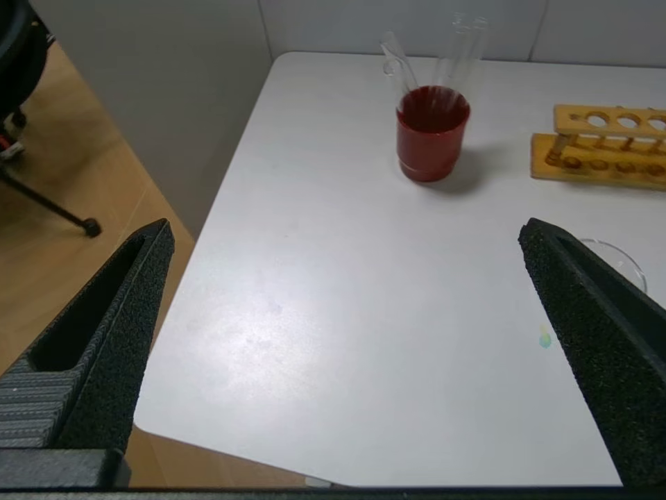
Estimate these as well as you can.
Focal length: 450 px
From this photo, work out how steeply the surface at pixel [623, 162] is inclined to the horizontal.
5°.

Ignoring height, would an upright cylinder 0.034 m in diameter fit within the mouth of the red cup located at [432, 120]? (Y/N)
Y.

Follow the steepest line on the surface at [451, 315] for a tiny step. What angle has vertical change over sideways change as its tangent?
0°.

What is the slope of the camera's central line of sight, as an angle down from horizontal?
59°.

